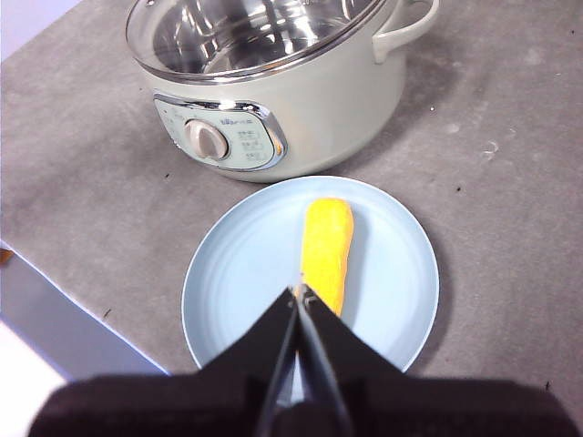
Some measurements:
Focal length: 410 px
- Could you estimate how far the yellow corn is from the camera, in millimetres? A rough figure will do. Return JSON.
- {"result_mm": 322}
- Point to the sage-green steamer, then give the depth in millimetres. Return JSON.
- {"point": [300, 109], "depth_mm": 319}
- Point to a light-blue plate. Return JSON.
- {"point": [238, 273]}
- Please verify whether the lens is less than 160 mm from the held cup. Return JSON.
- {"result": null}
